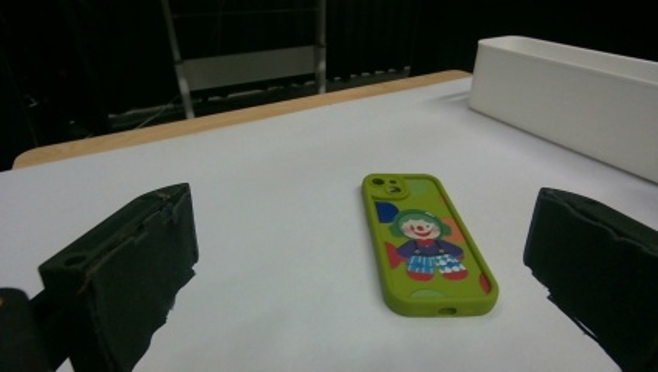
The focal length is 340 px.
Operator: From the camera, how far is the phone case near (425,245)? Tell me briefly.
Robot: Close to 0.252 m.
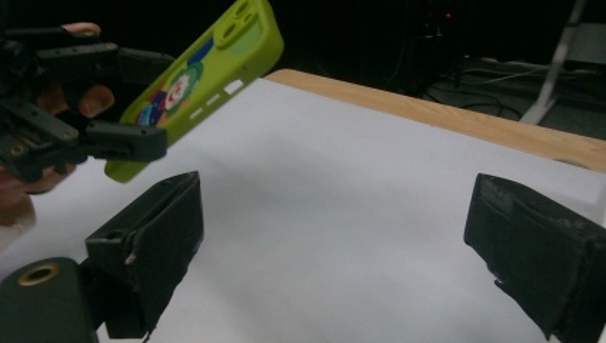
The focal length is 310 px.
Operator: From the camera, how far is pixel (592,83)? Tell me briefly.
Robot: Close to 1.589 m.
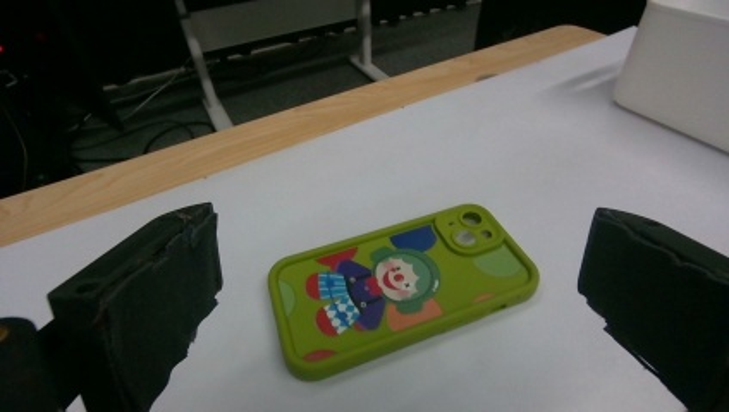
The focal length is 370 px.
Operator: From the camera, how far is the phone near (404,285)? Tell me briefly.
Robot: Close to 0.214 m.
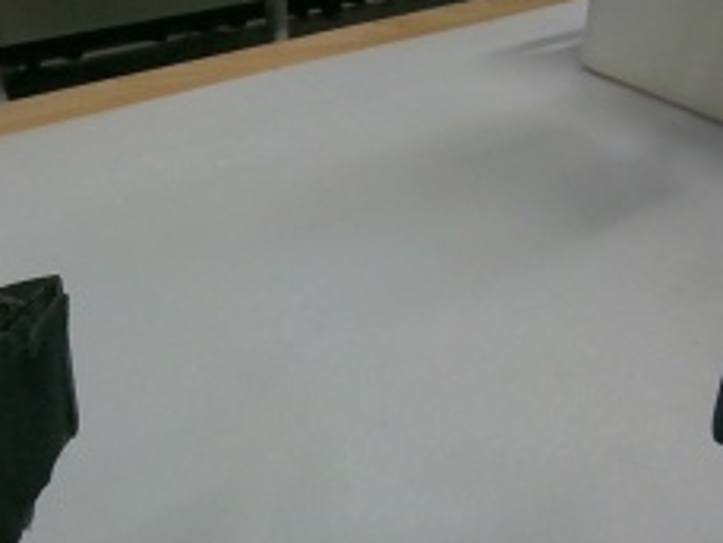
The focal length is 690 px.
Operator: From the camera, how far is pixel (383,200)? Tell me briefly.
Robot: Close to 0.337 m.
